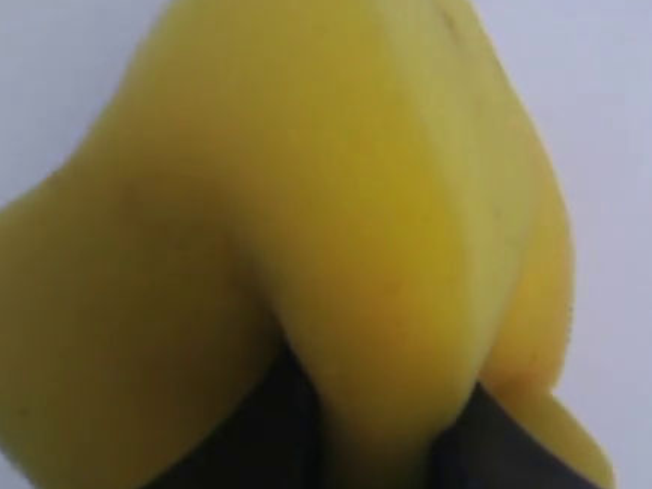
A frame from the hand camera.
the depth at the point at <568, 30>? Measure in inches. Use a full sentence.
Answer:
Relative to the camera, the point at <568, 30> sits at a depth of 7.6 in.
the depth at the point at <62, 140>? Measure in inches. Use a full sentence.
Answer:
Relative to the camera, the point at <62, 140> sits at a depth of 9.8 in.
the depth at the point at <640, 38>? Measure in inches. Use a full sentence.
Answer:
Relative to the camera, the point at <640, 38> sits at a depth of 7.4 in.
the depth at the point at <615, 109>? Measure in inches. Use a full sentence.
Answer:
Relative to the camera, the point at <615, 109> sits at a depth of 7.5 in.
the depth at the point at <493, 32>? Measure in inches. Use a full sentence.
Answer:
Relative to the camera, the point at <493, 32> sits at a depth of 7.9 in.
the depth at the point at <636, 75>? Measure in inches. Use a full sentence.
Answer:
Relative to the camera, the point at <636, 75> sits at a depth of 7.4 in.
